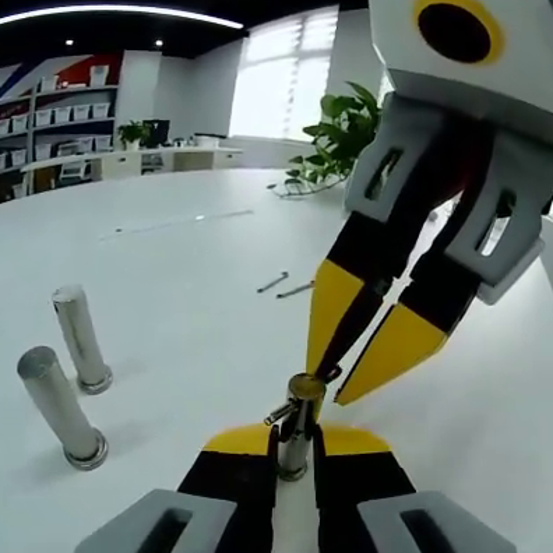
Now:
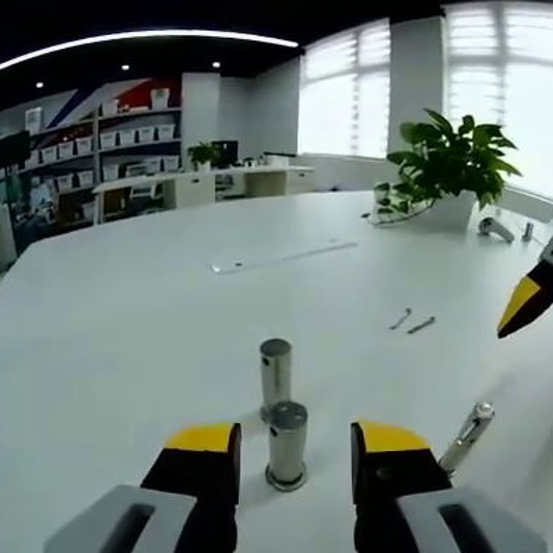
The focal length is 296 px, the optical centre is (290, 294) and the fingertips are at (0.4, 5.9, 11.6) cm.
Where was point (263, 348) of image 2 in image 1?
[53, 297]
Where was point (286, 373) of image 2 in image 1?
[80, 326]
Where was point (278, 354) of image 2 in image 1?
[64, 302]
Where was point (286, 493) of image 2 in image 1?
[83, 472]
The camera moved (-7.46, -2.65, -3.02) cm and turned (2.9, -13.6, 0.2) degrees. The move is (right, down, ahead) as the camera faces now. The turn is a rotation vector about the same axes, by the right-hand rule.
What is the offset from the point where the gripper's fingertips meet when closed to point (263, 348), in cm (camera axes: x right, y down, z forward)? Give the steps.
Same point in image 1: (53, 297)
Lens distortion: too large to triangulate
Depth ≈ 18.0 cm
Right of the camera = (x - centre x) × depth / focal length = (263 - 290) × 18.0 / 296 = -1.6 cm
Down from the camera = (y - centre y) × depth / focal length = (348 - 294) × 18.0 / 296 = 3.3 cm
Offset = (right, down, depth) - fingertips = (-1.6, 3.3, 18.0) - (0.4, 5.9, 11.6) = (-2.0, -2.6, 6.4) cm
Would the fingertips close on that exact spot? no
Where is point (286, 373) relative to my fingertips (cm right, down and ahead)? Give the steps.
Same point in image 1: (80, 326)
Lens distortion: too large to triangulate
Depth ≈ 18.4 cm
Right of the camera ≈ -0.2 cm
Down from the camera ≈ 5.1 cm
Offset = (right, down, depth) - fingertips = (-0.2, 5.1, 18.4) - (0.4, 5.9, 11.6) = (-0.6, -0.8, 6.8) cm
Would the fingertips close on that exact spot? no
